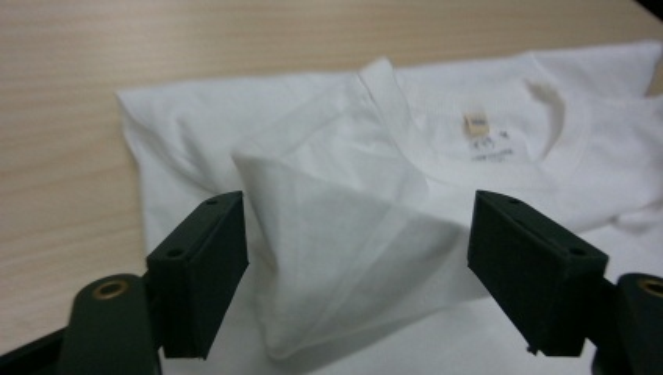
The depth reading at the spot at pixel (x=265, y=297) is 4.0 inches.
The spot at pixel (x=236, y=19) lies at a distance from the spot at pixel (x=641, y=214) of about 10.5 inches.
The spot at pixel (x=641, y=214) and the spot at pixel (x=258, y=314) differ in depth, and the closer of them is the spot at pixel (x=258, y=314).
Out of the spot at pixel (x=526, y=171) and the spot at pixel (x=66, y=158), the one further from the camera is the spot at pixel (x=526, y=171).
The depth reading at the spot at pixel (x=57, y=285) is 4.3 inches.
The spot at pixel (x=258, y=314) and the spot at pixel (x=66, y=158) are 4.0 inches apart.
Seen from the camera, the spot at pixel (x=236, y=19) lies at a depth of 8.1 inches.
